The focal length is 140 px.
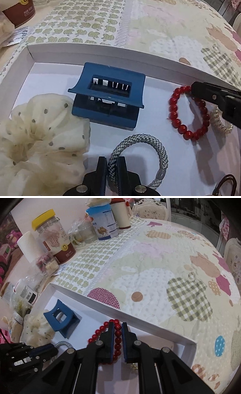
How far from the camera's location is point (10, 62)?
176 millimetres

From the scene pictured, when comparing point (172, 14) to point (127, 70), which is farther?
point (172, 14)

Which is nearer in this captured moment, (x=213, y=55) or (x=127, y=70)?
(x=127, y=70)

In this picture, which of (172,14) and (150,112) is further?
(172,14)

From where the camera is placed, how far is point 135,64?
170mm

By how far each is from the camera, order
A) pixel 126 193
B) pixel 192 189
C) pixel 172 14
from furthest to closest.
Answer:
pixel 172 14 > pixel 192 189 > pixel 126 193

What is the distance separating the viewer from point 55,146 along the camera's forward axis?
9.7 centimetres

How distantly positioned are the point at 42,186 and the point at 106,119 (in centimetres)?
8.1

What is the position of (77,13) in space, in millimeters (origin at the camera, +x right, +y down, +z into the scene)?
(-87, -186, 260)

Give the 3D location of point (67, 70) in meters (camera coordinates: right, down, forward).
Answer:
(-0.066, -0.037, 0.172)

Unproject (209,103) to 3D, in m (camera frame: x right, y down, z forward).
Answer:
(0.126, 0.002, 0.177)

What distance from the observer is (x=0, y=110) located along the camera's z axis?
11.8cm

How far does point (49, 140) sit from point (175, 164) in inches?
4.79

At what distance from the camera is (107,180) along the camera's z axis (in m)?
0.114

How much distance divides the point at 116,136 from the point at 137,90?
0.160 ft

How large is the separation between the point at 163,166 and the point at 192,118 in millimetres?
72

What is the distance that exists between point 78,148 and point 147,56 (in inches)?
4.80

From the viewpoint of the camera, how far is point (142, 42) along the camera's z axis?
0.222m

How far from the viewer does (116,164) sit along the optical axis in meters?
0.111

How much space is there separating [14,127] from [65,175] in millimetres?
59

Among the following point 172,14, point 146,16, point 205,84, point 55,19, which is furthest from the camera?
point 172,14

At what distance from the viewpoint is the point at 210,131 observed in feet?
0.507

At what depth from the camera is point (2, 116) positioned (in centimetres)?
12.1
